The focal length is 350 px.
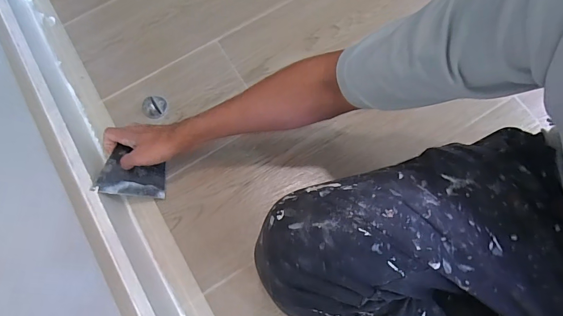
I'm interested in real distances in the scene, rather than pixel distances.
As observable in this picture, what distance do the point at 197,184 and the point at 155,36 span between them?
299 millimetres

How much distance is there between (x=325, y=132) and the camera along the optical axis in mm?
614

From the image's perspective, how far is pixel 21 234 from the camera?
1.242 feet

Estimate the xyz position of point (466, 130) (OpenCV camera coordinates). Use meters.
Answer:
(0.314, -0.046, 0.590)

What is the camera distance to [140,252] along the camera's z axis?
0.56 meters

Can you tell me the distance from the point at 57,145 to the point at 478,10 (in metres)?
0.55

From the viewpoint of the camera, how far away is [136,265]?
0.55 m

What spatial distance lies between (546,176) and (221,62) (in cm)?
52.7

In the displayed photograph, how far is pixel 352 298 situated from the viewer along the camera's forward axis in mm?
360

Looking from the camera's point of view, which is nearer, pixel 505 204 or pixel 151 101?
pixel 505 204

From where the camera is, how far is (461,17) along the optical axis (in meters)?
0.25

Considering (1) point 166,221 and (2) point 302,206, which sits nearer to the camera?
(2) point 302,206

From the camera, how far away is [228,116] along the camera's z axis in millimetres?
476

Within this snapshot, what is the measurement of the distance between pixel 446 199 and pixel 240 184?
32.8cm

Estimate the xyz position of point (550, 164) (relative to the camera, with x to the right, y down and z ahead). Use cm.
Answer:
(31.1, 0.7, 40.3)

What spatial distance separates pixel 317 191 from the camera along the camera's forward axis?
388 millimetres

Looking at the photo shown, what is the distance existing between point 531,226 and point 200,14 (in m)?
0.64

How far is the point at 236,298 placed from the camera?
21.54 inches

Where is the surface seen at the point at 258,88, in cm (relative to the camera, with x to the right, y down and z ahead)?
(-3.1, -9.2, 46.2)

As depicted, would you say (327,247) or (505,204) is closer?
(327,247)

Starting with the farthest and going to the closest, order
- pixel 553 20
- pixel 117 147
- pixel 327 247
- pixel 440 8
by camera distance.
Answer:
pixel 117 147 > pixel 327 247 > pixel 440 8 > pixel 553 20

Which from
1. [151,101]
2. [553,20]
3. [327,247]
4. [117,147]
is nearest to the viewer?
[553,20]

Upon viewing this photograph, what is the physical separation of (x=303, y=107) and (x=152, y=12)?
419 millimetres
